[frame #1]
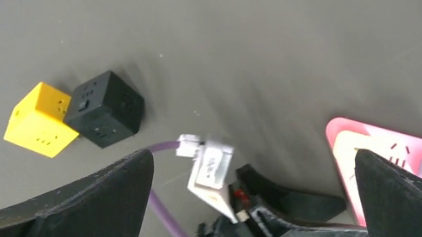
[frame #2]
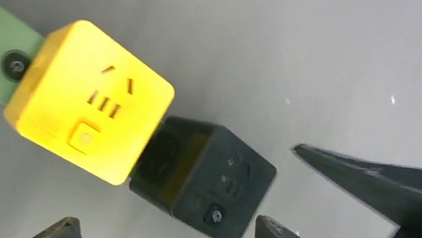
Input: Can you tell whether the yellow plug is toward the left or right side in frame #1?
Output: left
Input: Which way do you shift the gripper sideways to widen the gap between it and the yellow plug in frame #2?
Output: right
